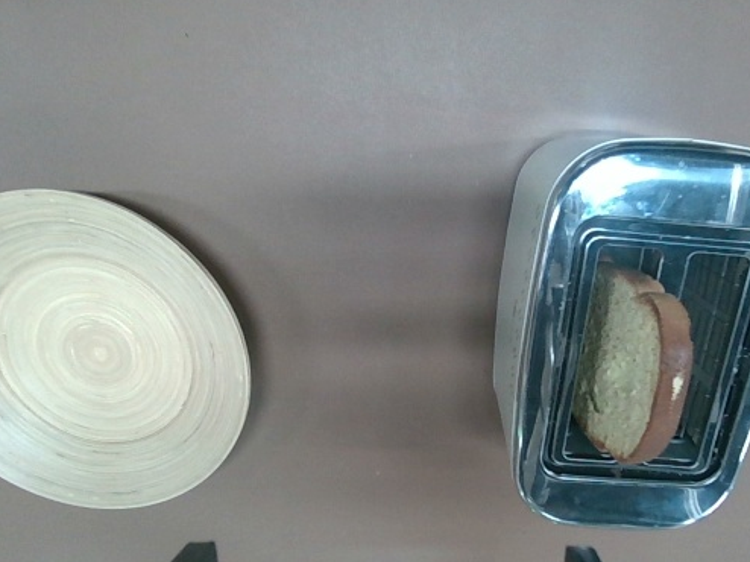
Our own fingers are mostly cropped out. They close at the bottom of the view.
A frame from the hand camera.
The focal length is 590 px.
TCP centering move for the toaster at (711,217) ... right by 165 millimeters, up by 111 millimeters
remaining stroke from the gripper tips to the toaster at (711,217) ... 172 millimeters
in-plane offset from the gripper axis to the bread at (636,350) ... right by 123 millimeters, up by 38 millimeters
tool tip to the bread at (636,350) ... 209 millimeters
